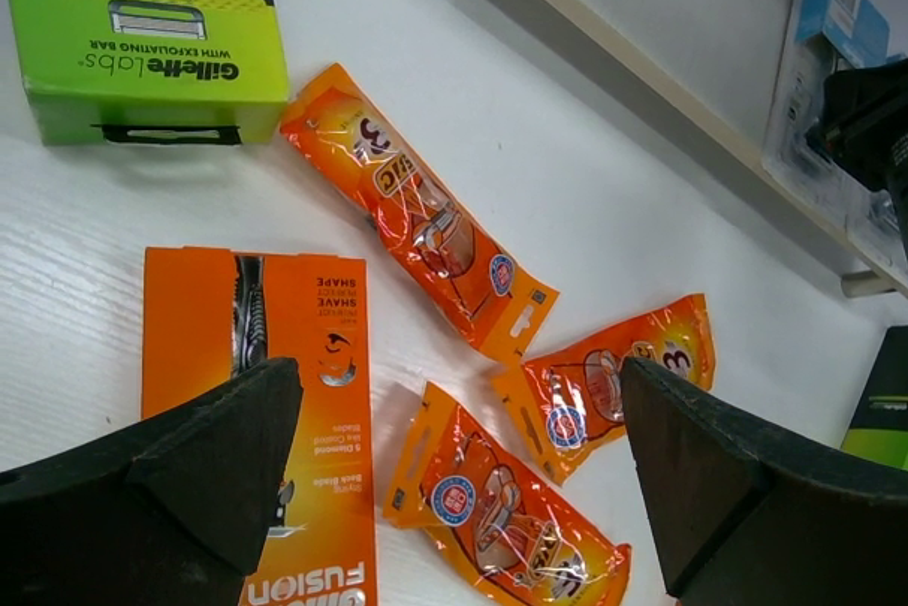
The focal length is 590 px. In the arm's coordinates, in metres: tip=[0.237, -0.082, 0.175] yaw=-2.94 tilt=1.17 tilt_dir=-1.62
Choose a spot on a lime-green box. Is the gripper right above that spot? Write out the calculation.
Lime-green box: at (151, 44)
Spot straight below the gripper: (314, 397)
Error right in the picture ≈ -0.081 m
Error up in the picture ≈ 0.137 m
Picture right, in the arm's axes = (cos(yaw), sin(yaw)) = (cos(-2.94), sin(-2.94)) = (-0.980, -0.200)
Picture up, in the arm's axes = (-sin(yaw), cos(yaw)) = (0.200, -0.980)
Move = error right × picture right + error up × picture up = -0.081 × (-0.980, -0.200) + 0.137 × (0.200, -0.980) = (0.107, -0.118) m
Target = tip + move = (0.237, -0.082) + (0.107, -0.118) = (0.344, -0.200) m
Distance to move = √(0.107² + (-0.118)²) = 0.159 m
Lined up (within 0.02 m)? 0.159 ≥ 0.02, so no
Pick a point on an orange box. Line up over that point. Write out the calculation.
Orange box: at (225, 311)
Spot straight below the gripper: (314, 397)
Error right in the picture ≈ -0.043 m
Error up in the picture ≈ 0.036 m
Picture right, in the arm's axes = (cos(yaw), sin(yaw)) = (cos(-2.94), sin(-2.94)) = (-0.980, -0.200)
Picture up, in the arm's axes = (-sin(yaw), cos(yaw)) = (0.200, -0.980)
Move = error right × picture right + error up × picture up = -0.043 × (-0.980, -0.200) + 0.036 × (0.200, -0.980) = (0.049, -0.027) m
Target = tip + move = (0.237, -0.082) + (0.049, -0.027) = (0.286, -0.109) m
Distance to move = √(0.049² + (-0.027)²) = 0.056 m
Lined up before the move (within 0.02 m)? 0.056 ≥ 0.02, so no
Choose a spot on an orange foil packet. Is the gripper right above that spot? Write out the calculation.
Orange foil packet: at (560, 395)
Spot straight below the gripper: (314, 397)
Error right in the picture ≈ 0.147 m
Error up in the picture ≈ 0.004 m
Picture right, in the arm's axes = (cos(yaw), sin(yaw)) = (cos(-2.94), sin(-2.94)) = (-0.980, -0.200)
Picture up, in the arm's axes = (-sin(yaw), cos(yaw)) = (0.200, -0.980)
Move = error right × picture right + error up × picture up = 0.147 × (-0.980, -0.200) + 0.004 × (0.200, -0.980) = (-0.143, -0.033) m
Target = tip + move = (0.237, -0.082) + (-0.143, -0.033) = (0.094, -0.115) m
Distance to move = √((-0.143)² + (-0.033)²) = 0.147 m
Lined up (within 0.02 m)? 0.147 ≥ 0.02, so no
